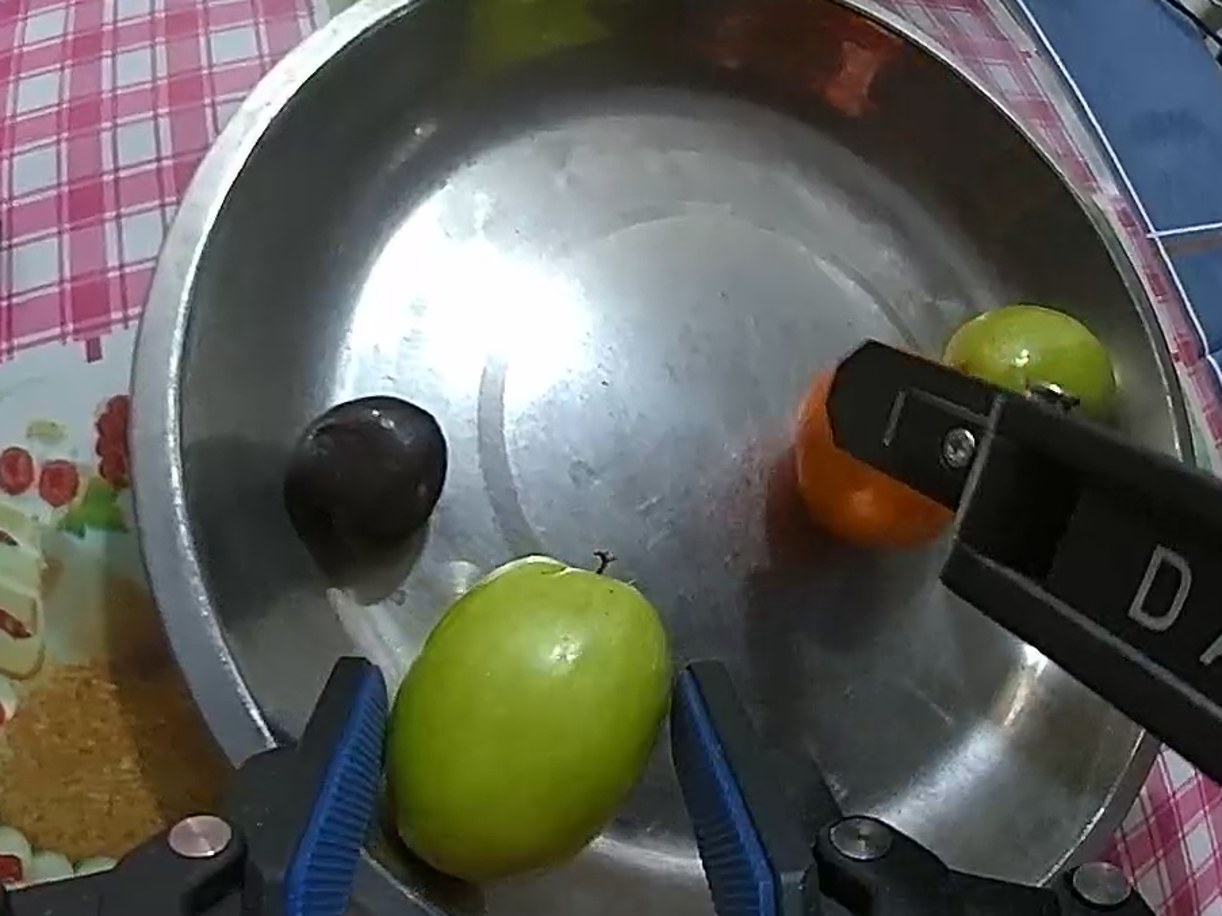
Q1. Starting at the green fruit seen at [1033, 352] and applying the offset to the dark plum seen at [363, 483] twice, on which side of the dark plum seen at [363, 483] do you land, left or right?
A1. left

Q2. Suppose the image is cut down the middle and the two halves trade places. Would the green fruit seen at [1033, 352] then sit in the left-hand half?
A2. yes

